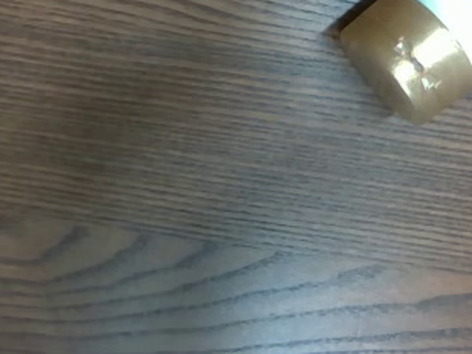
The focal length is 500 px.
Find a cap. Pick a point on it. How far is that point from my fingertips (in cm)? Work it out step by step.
Where the fingertips would meet: pixel (237, 282), depth ~ 9.5 cm
Cap: pixel (411, 60), depth ~ 16.9 cm
Forward = object depth - fingertip depth = 16.9 - 9.5 = 7.4 cm
Right of the fingertips ~ 5.9 cm
Down from the fingertips ~ -5.0 cm
Straight-line distance = sqrt(forward**2 + right**2 + down**2) = sqrt(7.4**2 + 5.9**2 + (-5.0)**2) = 10.7 cm
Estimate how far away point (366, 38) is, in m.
0.179
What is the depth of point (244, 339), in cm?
24.0
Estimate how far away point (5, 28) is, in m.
0.219
